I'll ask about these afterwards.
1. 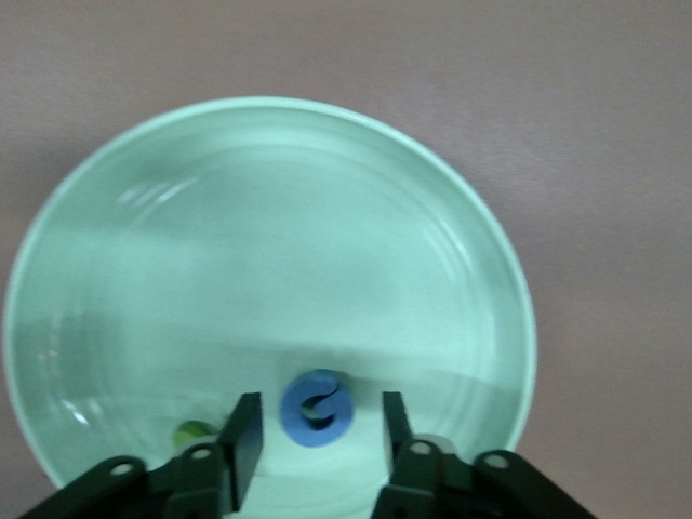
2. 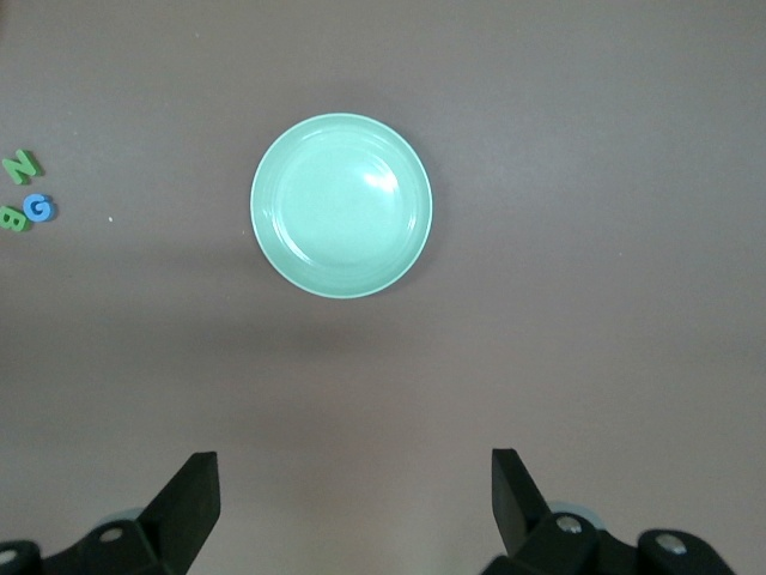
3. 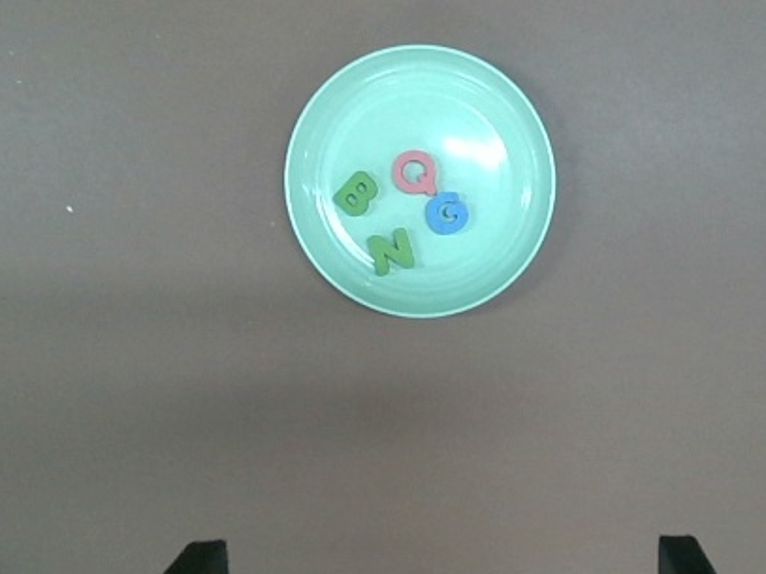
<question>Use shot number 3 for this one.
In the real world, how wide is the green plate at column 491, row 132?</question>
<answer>Roughly 0.200m.</answer>
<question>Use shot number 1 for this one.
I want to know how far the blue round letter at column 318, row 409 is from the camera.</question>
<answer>Roughly 0.178m.</answer>
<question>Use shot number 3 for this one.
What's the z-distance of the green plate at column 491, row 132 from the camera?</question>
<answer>Roughly 0.548m.</answer>
